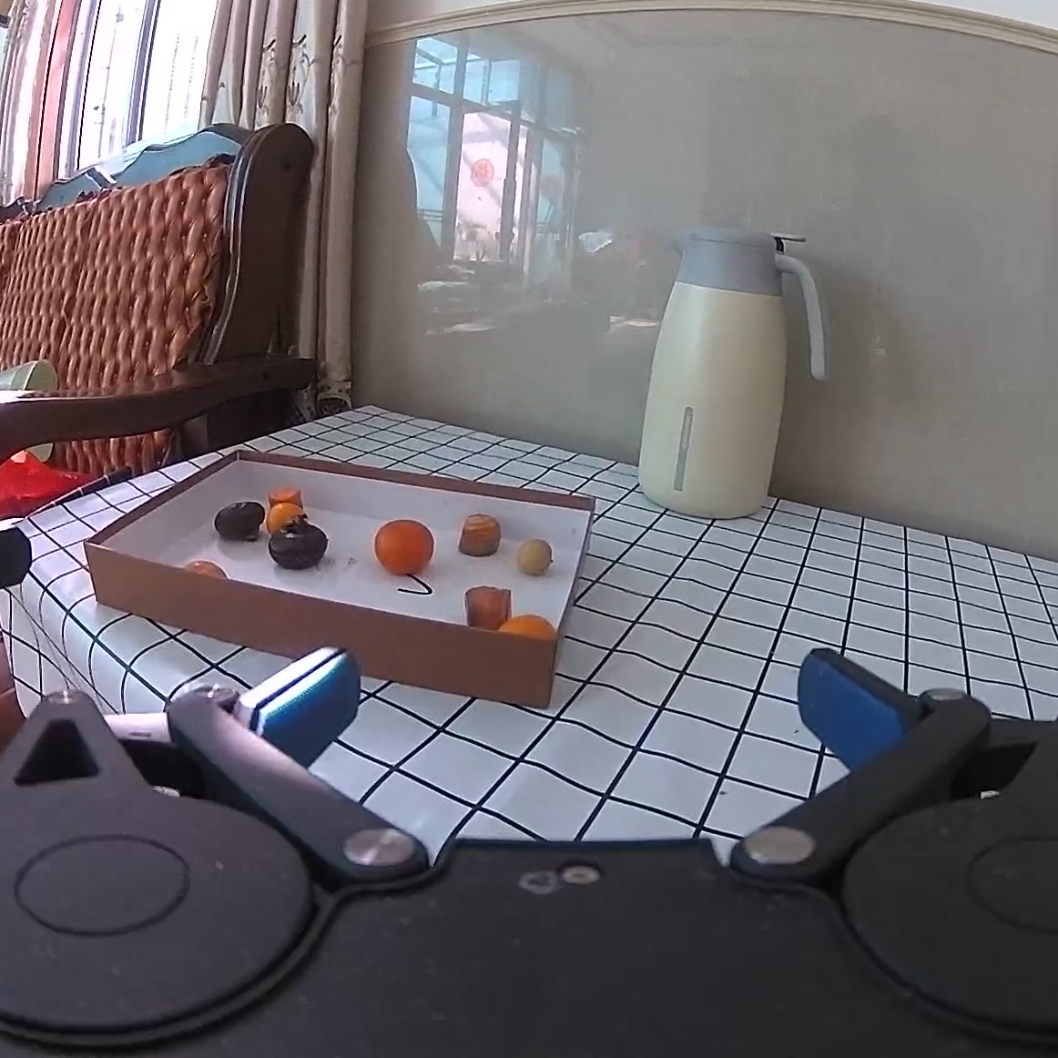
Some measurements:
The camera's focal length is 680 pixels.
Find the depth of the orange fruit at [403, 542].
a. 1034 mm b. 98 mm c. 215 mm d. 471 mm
d.
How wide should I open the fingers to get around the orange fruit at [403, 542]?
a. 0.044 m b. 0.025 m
a.
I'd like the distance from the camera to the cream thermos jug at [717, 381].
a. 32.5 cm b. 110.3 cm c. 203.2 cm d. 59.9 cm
d.
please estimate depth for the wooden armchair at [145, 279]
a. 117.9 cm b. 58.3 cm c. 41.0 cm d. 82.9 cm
d.
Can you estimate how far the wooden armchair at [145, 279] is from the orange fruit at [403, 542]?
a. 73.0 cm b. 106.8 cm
a.
